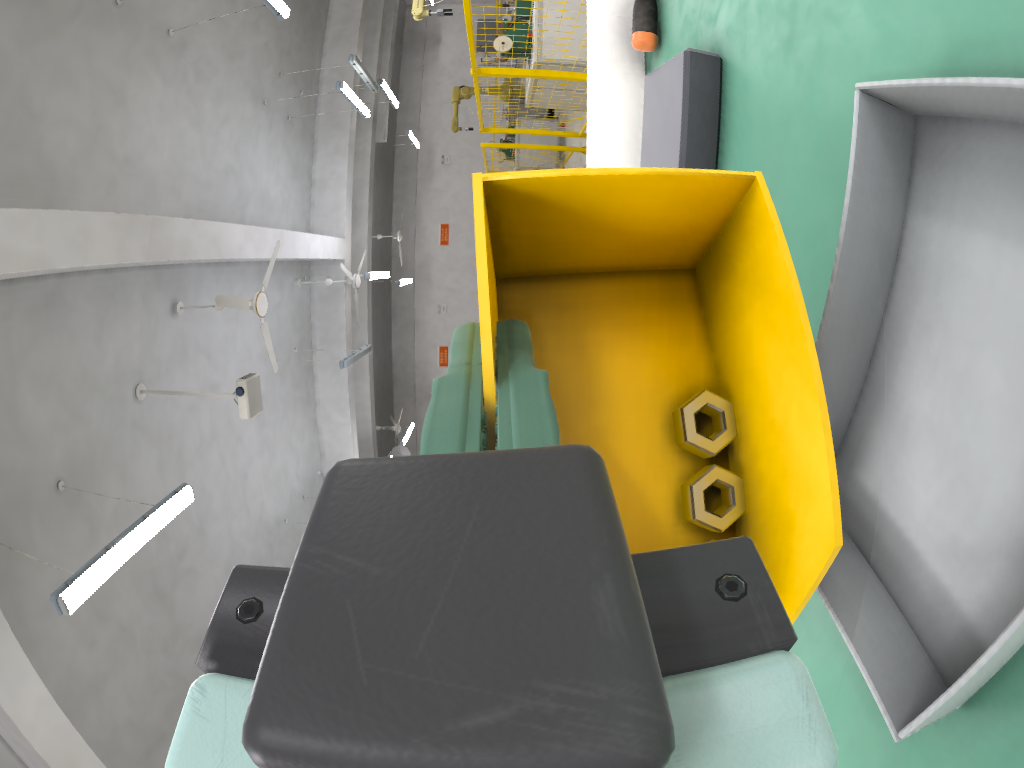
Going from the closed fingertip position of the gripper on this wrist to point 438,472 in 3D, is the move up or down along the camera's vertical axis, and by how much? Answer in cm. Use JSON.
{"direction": "down", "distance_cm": 2.4}

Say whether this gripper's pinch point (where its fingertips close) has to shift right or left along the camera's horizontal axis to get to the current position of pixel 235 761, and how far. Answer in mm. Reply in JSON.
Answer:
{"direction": "left", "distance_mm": 25}

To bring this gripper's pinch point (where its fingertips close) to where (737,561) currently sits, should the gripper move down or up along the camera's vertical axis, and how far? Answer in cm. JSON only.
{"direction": "down", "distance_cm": 4.0}

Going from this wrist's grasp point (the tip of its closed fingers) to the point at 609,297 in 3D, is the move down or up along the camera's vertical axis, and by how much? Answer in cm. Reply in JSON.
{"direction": "up", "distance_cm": 2.4}

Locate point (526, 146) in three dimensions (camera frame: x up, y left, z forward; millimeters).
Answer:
(2561, -156, 4691)

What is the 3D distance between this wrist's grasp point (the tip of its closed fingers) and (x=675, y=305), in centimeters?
9.1

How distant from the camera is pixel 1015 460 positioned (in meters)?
0.093

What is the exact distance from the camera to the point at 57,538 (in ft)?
6.684

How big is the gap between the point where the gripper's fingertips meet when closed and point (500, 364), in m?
0.034

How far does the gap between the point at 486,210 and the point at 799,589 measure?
0.167m

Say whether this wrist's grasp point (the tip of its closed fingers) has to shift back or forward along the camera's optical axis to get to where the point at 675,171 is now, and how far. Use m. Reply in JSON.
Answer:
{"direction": "back", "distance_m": 0.029}

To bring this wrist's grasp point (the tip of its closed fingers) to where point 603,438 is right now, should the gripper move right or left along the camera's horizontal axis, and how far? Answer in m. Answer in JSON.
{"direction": "right", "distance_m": 0.044}

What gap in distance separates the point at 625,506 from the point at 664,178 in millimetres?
125

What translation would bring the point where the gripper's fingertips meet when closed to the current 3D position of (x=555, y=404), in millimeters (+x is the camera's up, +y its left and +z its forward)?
(-23, -25, 27)

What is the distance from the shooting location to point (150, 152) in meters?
2.839

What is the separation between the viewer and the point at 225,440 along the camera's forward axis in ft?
14.914

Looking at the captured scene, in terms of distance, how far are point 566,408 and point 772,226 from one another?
0.351 feet

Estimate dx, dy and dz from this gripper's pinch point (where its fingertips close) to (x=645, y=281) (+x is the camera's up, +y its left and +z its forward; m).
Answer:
(0.032, -0.068, 0.039)

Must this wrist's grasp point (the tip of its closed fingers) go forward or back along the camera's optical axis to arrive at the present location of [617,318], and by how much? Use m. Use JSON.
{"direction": "forward", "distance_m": 0.035}

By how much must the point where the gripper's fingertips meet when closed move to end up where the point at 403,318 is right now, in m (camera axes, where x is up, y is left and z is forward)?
(1.814, 3.023, 12.792)
